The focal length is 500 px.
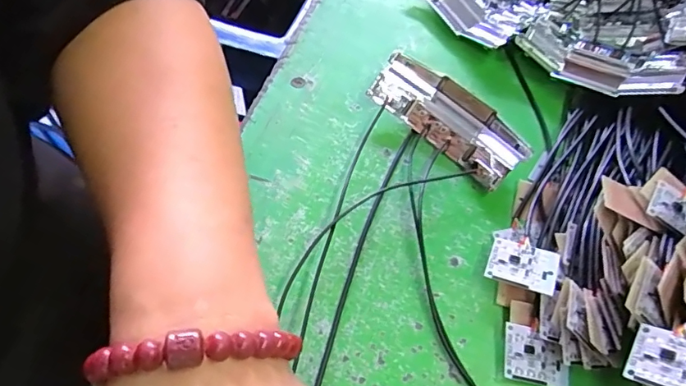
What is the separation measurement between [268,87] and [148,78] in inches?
4.83

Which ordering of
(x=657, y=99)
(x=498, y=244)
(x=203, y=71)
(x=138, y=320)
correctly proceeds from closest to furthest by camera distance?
(x=138, y=320) < (x=203, y=71) < (x=498, y=244) < (x=657, y=99)

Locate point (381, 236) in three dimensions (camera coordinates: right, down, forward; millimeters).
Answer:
(21, 23, 270)

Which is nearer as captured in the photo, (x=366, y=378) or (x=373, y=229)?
(x=366, y=378)

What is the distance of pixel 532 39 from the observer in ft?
1.088

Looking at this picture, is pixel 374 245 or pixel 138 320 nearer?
pixel 138 320

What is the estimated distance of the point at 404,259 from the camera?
0.263 metres

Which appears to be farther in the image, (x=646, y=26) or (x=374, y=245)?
(x=646, y=26)

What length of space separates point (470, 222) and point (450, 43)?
14.9 cm

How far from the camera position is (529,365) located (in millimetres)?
232

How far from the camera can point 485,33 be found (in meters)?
0.345

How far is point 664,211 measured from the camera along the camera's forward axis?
0.236 meters

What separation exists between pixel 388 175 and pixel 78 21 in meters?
0.173

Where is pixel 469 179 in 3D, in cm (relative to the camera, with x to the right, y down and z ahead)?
(7.3, -0.8, 29.0)

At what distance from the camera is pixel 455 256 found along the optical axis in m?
0.264

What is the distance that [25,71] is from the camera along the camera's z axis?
0.210 meters

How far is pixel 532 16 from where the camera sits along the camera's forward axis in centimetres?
33.5

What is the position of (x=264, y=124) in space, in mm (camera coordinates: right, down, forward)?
(-48, -42, 310)

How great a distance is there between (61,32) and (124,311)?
0.134 m

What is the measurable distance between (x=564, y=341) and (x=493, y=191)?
92mm

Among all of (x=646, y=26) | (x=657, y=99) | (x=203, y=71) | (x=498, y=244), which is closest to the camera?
(x=203, y=71)

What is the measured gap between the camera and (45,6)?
201mm
